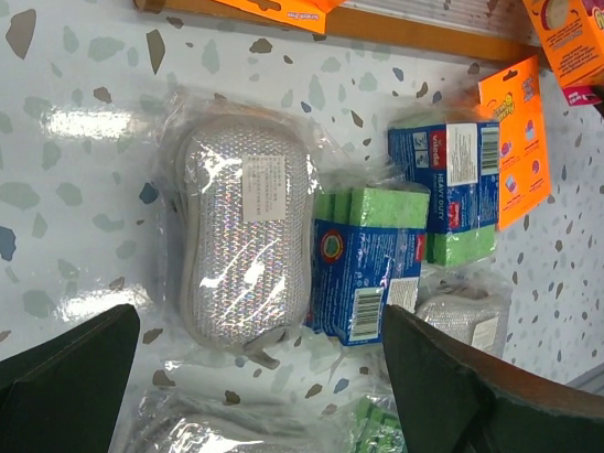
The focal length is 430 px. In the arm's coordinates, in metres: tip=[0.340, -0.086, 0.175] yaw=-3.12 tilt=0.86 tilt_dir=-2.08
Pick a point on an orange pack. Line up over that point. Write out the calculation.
Orange pack: pixel (510, 94)
Where the gripper would land: (142, 248)
Error right in the picture ≈ 0.344 m
Error up in the picture ≈ 0.133 m
Picture right, in the arm's axes = (cos(yaw), sin(yaw)) = (cos(-3.12), sin(-3.12)) = (-1.000, -0.022)
Picture up, in the arm's axes = (-sin(yaw), cos(yaw)) = (0.022, -1.000)
Move = error right × picture right + error up × picture up = 0.344 × (-1.000, -0.022) + 0.133 × (0.022, -1.000) = (-0.341, -0.141) m
Goal = tip + move = (0.340, -0.086) + (-0.341, -0.141) = (-0.001, -0.227) m
Length of the move = √((-0.341)² + (-0.141)²) = 0.369 m
Already lined up (within 0.02 m)? 0.369 ≥ 0.02, so no
